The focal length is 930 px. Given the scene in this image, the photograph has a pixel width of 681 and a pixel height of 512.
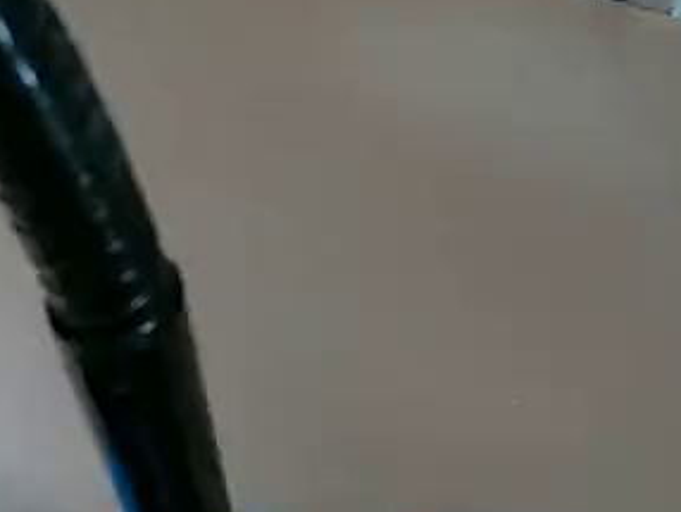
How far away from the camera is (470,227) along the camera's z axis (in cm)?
25.5

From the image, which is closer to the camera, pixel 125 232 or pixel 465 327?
pixel 125 232

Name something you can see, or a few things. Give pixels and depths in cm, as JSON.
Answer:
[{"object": "black gooseneck", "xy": [10, 129], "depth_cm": 6.1}]

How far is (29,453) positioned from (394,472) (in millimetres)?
90

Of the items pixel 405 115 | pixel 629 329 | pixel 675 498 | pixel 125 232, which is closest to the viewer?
pixel 125 232

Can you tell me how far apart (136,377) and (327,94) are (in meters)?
0.225

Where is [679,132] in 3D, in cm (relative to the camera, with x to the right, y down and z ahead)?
(9.6, -3.5, 26.9)

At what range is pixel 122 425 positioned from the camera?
8.0 cm

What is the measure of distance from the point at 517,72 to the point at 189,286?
12.2 cm

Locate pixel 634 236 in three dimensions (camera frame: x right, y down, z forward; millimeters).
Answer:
(77, -5, 248)

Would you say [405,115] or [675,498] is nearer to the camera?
[675,498]

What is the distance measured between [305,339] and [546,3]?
0.486ft

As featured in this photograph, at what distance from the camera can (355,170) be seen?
10.71 inches

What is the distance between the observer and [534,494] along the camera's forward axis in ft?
0.680

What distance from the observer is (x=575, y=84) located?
0.934 ft

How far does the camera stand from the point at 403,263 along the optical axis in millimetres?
250

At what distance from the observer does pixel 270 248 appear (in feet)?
0.841

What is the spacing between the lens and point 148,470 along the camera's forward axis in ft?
0.278
